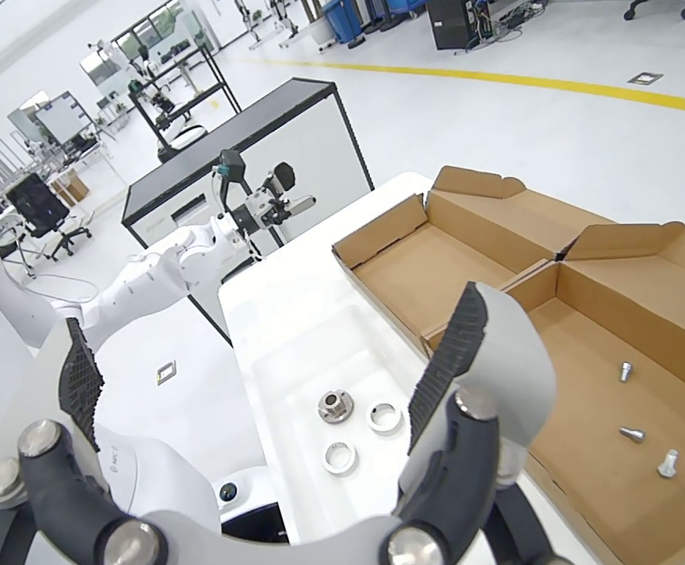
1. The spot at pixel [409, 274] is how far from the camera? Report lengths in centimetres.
74.3
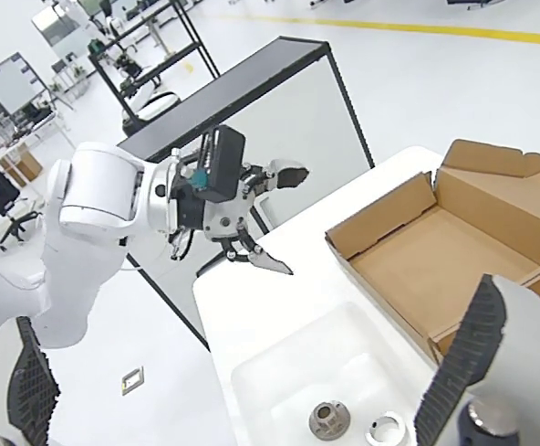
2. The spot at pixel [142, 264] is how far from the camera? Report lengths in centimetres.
121.2
